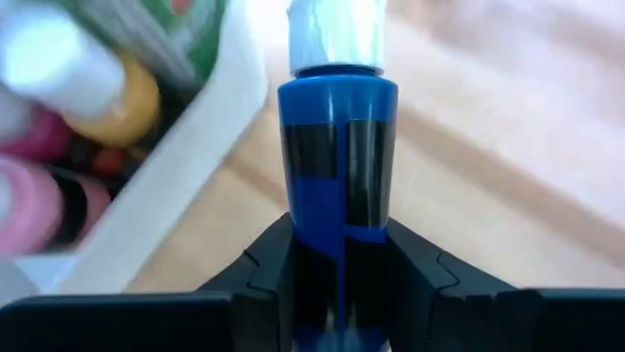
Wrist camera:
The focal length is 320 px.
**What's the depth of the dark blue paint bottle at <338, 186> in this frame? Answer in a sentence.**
The dark blue paint bottle at <338, 186> sits about 7.7 centimeters away.

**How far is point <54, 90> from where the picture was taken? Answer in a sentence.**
It's roughly 9.0 centimeters from the lens.

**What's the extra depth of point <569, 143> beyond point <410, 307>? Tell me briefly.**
About 9.2 centimeters.

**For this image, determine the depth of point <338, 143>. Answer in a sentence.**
The camera is 7.5 centimeters from point <338, 143>.

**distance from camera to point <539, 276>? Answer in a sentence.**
It's roughly 15.3 centimeters from the lens.

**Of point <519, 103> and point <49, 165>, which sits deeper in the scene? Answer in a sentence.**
It would be point <519, 103>.

